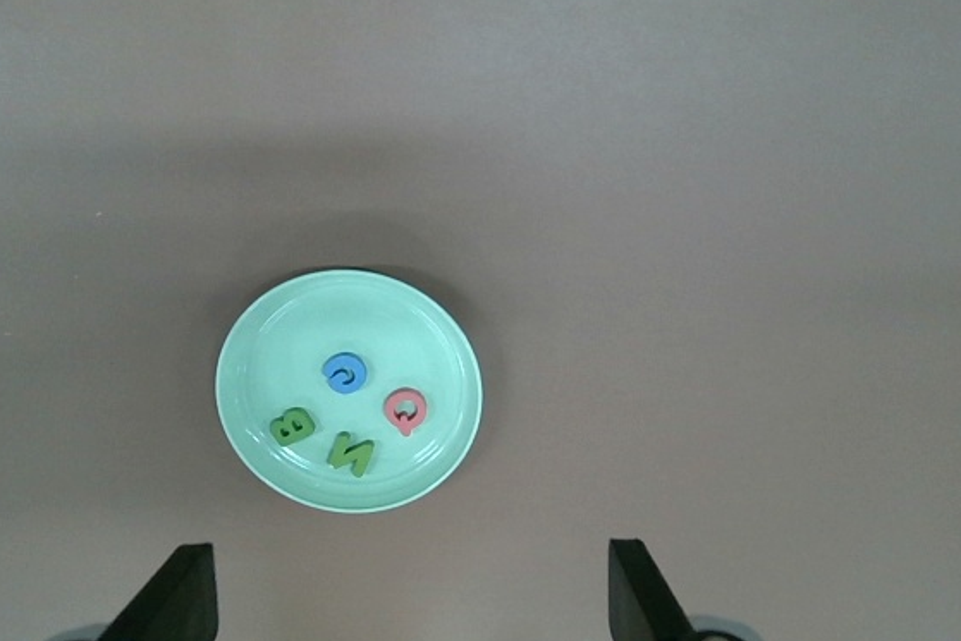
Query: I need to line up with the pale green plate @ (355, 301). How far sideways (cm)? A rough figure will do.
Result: 6 centimeters left
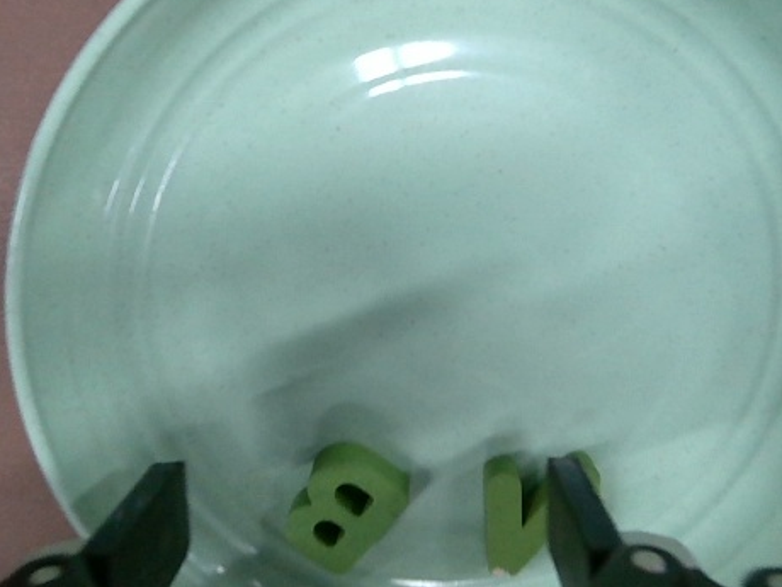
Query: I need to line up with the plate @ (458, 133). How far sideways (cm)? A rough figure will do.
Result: 2 centimeters right
